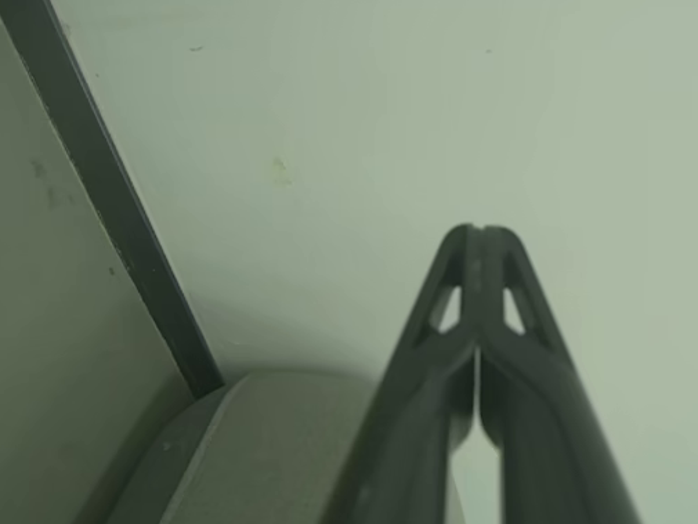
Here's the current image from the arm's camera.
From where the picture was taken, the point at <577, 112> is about 54.1 centimetres away.
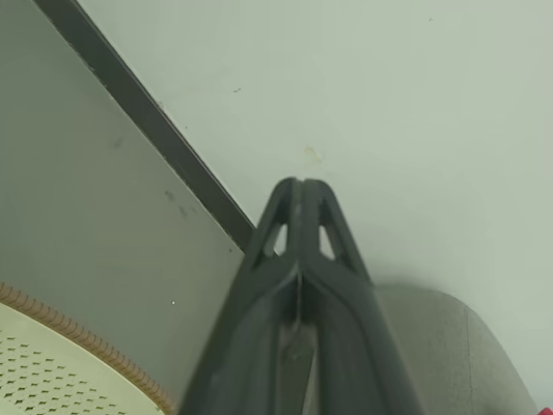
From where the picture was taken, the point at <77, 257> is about 59.1 centimetres away.
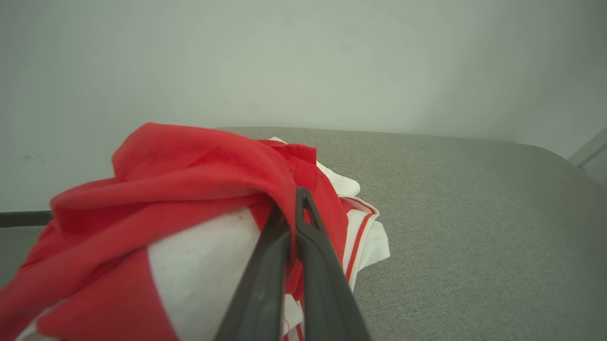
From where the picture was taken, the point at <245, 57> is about 36.3 centimetres away.
